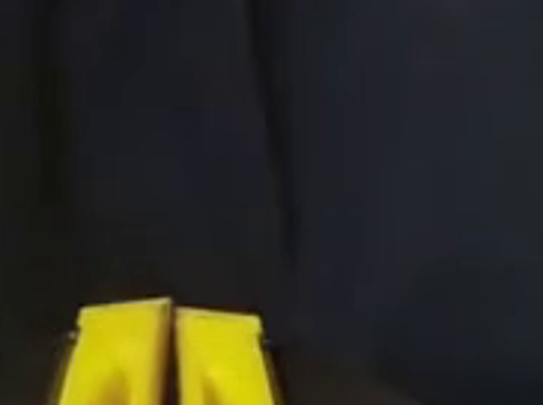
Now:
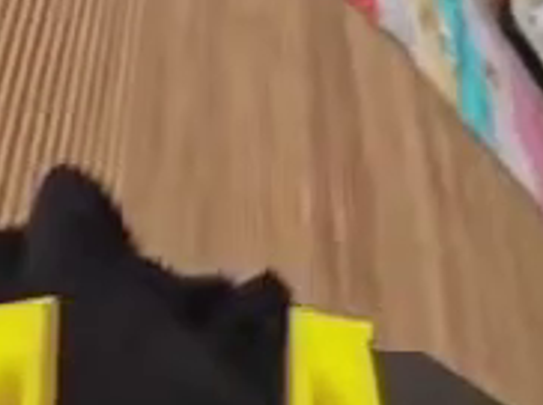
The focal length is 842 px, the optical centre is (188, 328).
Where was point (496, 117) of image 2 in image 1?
out of view
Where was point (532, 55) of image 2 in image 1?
out of view
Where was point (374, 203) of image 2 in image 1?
out of view
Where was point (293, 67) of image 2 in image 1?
out of view
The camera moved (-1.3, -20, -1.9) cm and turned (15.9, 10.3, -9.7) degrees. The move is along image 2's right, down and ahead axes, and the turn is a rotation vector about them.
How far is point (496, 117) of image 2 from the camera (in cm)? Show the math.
Same point in image 1: out of view, so can't triangulate
Estimated depth ≈ 140.2 cm
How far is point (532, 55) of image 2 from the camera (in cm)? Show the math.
Same point in image 1: out of view, so can't triangulate
Estimated depth ≈ 177.1 cm
